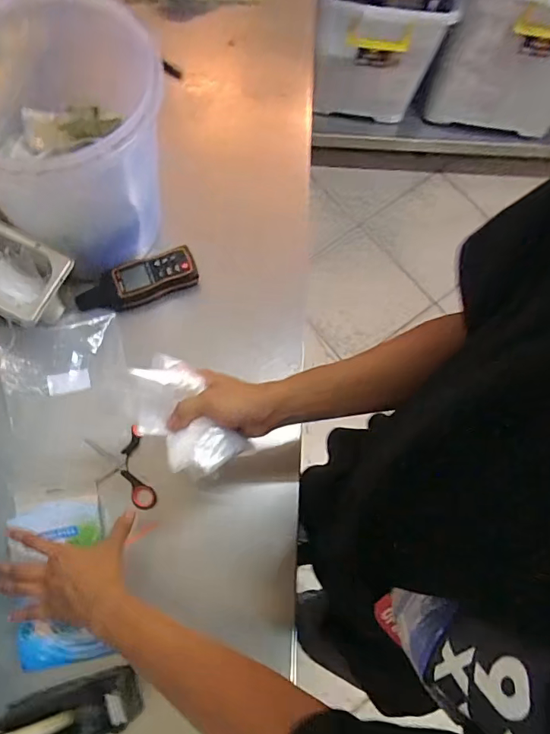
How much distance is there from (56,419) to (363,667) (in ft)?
1.755

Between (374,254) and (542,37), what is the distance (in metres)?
0.652

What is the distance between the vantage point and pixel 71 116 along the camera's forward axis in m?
0.702

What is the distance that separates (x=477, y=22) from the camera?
1585mm

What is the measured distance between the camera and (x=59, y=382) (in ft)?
2.095

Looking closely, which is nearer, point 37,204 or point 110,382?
point 37,204

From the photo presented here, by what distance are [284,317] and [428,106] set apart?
81.1cm

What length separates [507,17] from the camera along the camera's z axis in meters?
1.605

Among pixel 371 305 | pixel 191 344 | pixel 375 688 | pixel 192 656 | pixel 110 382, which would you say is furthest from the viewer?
pixel 371 305

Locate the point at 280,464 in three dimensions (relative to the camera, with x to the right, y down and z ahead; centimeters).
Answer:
(0.6, 16.7, 75.4)

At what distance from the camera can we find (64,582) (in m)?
0.436

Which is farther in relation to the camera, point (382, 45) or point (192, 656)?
point (382, 45)

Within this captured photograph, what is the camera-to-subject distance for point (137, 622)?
390 millimetres

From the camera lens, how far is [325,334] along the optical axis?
1669 millimetres

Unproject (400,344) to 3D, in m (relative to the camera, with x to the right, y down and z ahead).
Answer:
(0.119, -0.013, 0.491)

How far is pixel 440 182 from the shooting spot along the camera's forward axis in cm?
197.5

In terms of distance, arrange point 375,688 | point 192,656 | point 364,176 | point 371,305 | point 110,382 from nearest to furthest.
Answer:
point 192,656
point 375,688
point 110,382
point 371,305
point 364,176

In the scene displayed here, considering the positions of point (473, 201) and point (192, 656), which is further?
point (473, 201)

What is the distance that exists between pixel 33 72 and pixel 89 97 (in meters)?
0.085

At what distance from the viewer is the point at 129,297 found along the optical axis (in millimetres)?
700

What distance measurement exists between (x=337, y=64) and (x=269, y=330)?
2.552ft

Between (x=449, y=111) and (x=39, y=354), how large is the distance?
166.3 cm

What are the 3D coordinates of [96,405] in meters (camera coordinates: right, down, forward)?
(-0.265, 0.062, 0.658)
